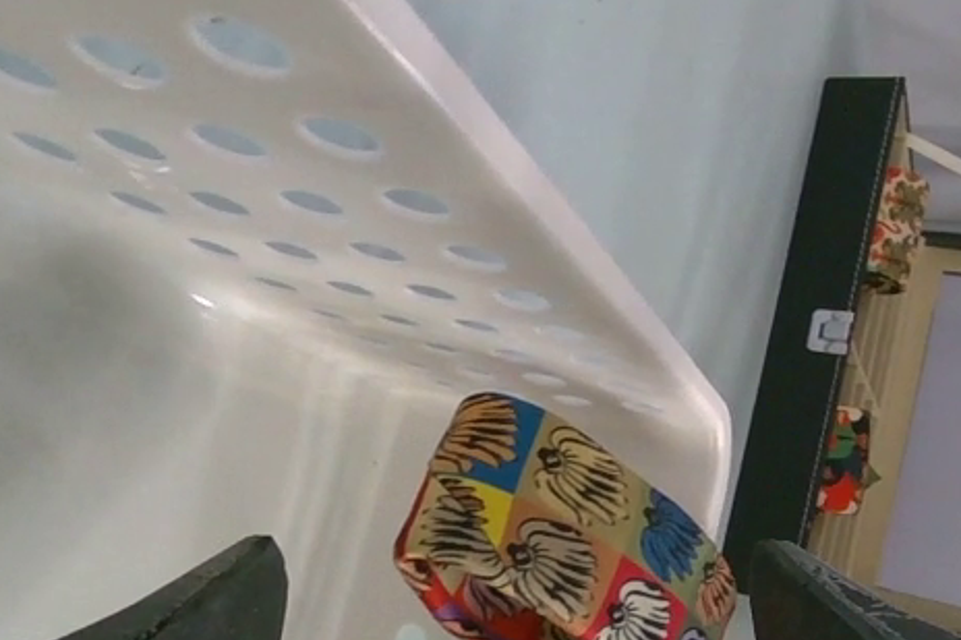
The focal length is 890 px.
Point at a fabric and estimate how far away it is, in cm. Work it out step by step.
Location: (899, 224)
Opposite edges: (885, 292), (912, 171)
Size in pixels = √((912 - 885)² + (292 - 171)²) = 124 px
Real size ≈ 7.7 cm
Distance = focal length × real size / size in pixels = 890 × 7.7 / 124 = 55.3 cm
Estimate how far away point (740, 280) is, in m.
0.479
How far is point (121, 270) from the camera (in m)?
0.148
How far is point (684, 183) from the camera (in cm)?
38.0
